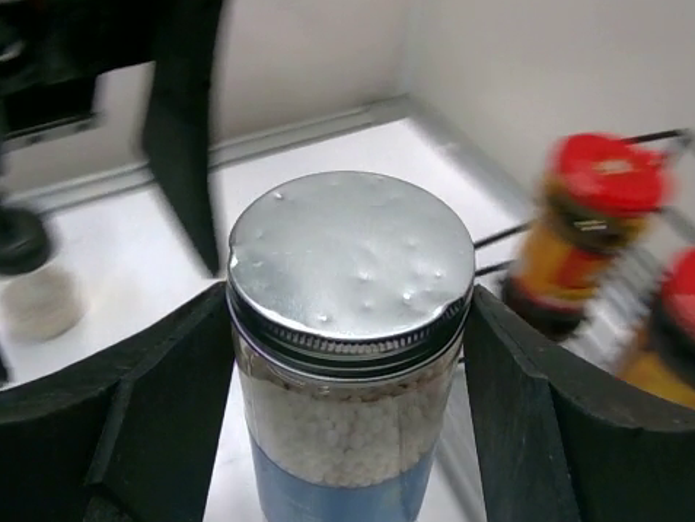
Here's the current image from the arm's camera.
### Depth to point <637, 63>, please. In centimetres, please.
52.2cm

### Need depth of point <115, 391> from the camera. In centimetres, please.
8.4cm

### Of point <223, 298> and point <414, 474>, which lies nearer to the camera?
point <223, 298>

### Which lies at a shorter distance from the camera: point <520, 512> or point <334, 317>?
point <520, 512>

